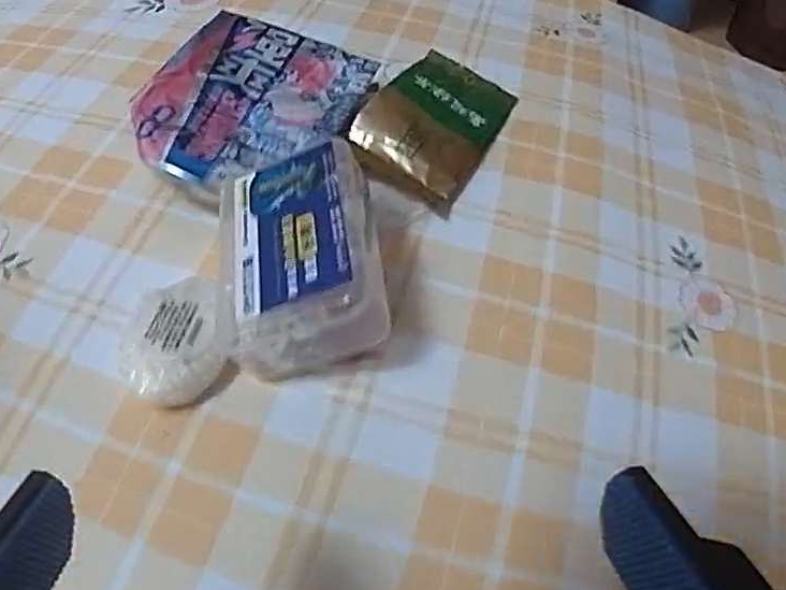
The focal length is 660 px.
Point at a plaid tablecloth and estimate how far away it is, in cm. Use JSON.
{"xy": [555, 358], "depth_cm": 23.8}
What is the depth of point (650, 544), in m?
0.090
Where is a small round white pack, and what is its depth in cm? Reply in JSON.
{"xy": [176, 342], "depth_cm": 21.6}
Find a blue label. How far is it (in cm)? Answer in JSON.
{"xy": [303, 261], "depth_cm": 20.9}
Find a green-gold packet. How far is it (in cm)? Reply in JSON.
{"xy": [432, 121], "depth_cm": 30.2}
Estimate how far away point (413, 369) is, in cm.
23.2
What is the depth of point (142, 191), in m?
0.280
